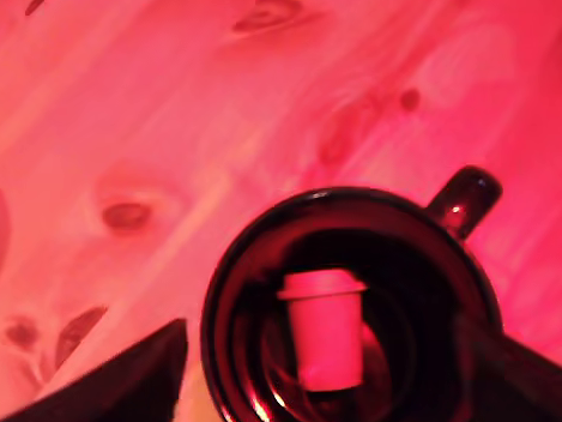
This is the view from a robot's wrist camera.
The maximum extent of the cream-white coffee capsule is roughly 4.1 cm.
Side to side, the width of the cream-white coffee capsule is about 2.6 cm.
